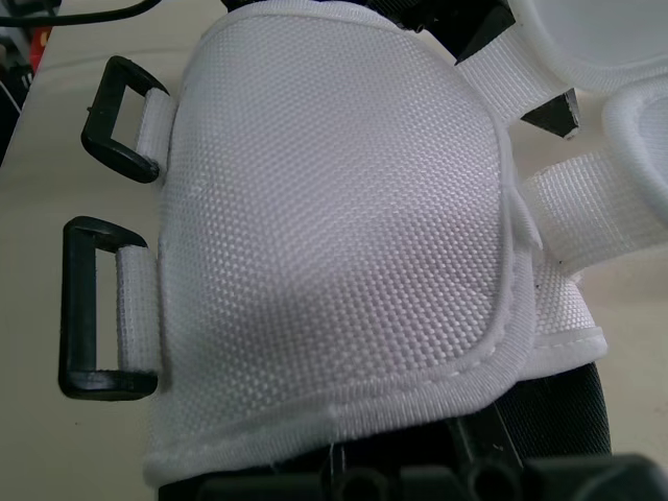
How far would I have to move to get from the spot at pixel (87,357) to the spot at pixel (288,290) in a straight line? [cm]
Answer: It comes to 4.0 cm.
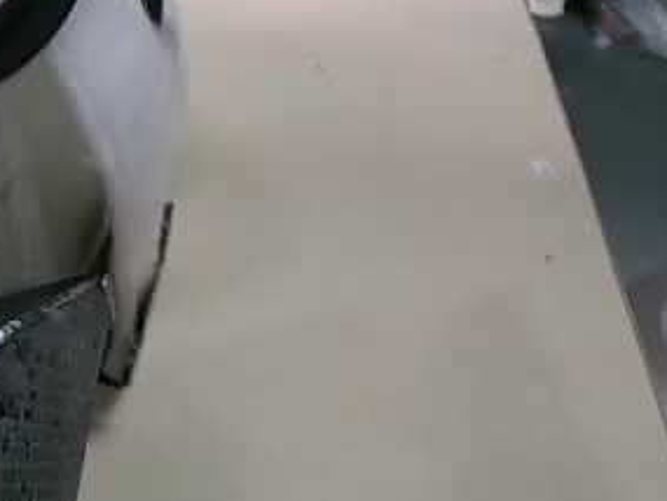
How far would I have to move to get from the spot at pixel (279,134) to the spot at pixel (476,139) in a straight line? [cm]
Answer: It comes to 3.9 cm.
